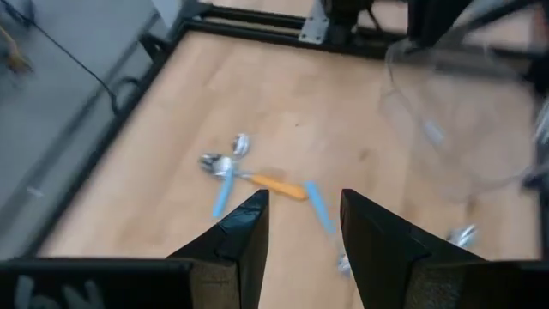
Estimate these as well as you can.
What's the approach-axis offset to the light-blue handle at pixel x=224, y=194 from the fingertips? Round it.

32 cm

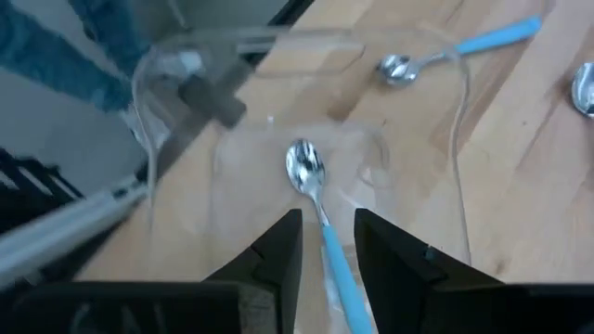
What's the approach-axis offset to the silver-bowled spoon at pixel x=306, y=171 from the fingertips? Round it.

13 cm

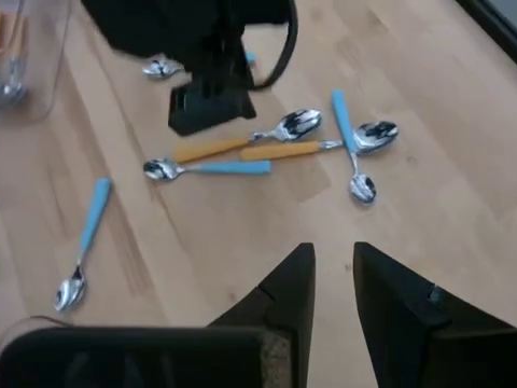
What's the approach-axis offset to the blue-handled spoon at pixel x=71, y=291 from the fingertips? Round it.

22 cm

